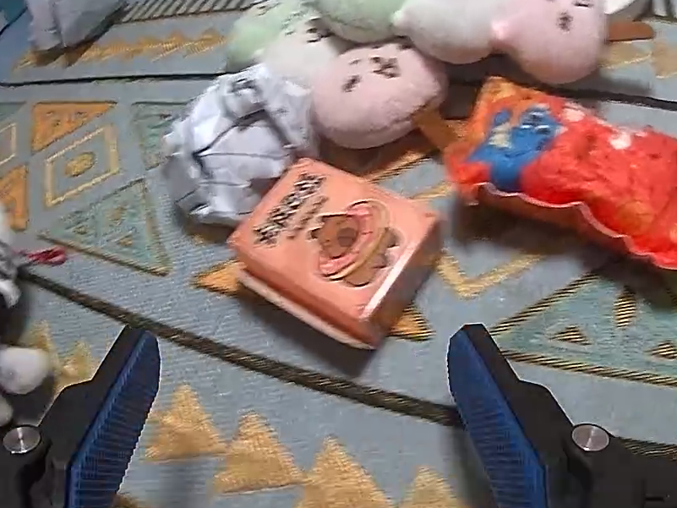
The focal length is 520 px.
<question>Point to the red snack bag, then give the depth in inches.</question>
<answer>(573, 166), 5.4in</answer>
